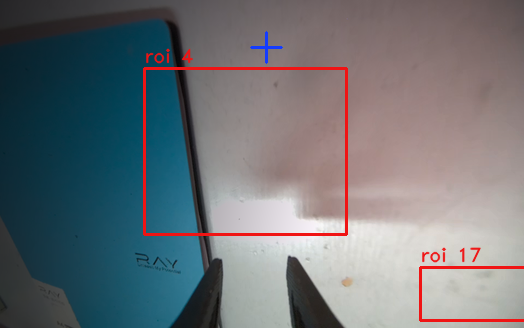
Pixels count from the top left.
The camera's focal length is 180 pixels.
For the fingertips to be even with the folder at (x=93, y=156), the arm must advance 6.4 cm.
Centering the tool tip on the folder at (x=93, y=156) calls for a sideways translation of 11.7 cm left.
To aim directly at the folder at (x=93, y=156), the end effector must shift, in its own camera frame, up.
